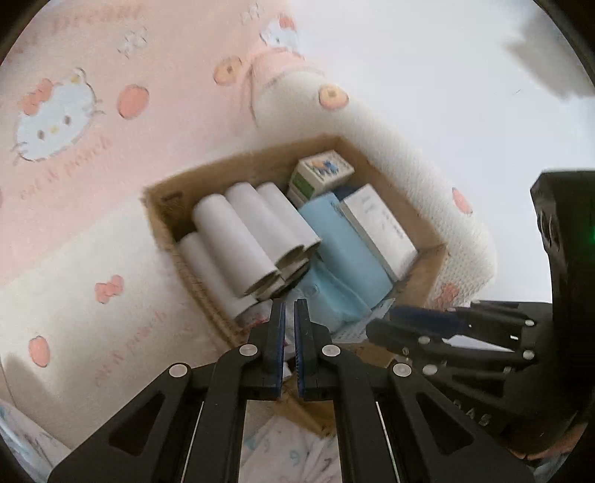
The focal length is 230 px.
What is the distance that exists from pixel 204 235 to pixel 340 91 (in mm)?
310

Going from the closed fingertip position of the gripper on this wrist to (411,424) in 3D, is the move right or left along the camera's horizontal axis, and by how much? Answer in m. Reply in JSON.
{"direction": "right", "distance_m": 0.032}

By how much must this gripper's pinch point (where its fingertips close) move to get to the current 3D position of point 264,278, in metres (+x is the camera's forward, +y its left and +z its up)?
(0.075, 0.027, 0.007)

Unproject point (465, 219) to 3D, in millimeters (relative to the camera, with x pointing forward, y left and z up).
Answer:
(261, -246, 42)

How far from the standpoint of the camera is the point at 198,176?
0.20 m

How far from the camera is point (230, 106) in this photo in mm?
410

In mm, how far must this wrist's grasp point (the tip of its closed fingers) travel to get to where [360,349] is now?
113

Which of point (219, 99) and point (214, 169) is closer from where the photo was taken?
point (214, 169)

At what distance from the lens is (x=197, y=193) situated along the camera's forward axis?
20.7cm

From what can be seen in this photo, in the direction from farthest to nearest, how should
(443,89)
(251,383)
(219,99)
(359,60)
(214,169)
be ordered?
1. (219,99)
2. (359,60)
3. (443,89)
4. (214,169)
5. (251,383)

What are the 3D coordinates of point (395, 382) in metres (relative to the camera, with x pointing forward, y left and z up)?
(0.062, -0.034, -0.045)

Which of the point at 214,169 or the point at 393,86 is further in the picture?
the point at 393,86

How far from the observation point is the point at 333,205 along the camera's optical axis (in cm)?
28.2

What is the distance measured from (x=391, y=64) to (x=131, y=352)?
2.035ft

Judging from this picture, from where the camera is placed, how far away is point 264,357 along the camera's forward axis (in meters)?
0.08

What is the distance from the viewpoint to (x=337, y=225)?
0.27 m

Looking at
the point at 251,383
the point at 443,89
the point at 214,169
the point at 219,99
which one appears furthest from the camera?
the point at 219,99

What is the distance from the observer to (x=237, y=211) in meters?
0.23

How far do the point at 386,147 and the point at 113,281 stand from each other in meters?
0.46

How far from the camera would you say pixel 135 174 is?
0.34 meters

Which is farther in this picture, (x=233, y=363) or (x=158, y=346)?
(x=158, y=346)

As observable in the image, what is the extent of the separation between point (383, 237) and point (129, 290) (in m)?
0.37

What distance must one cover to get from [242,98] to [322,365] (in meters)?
0.49

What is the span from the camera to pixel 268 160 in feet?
0.84

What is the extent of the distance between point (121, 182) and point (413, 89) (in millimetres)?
550

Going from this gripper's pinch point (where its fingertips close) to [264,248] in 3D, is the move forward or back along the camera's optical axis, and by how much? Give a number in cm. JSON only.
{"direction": "forward", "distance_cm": 8.4}

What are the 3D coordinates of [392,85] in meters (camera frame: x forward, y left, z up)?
(0.291, -0.168, 0.280)
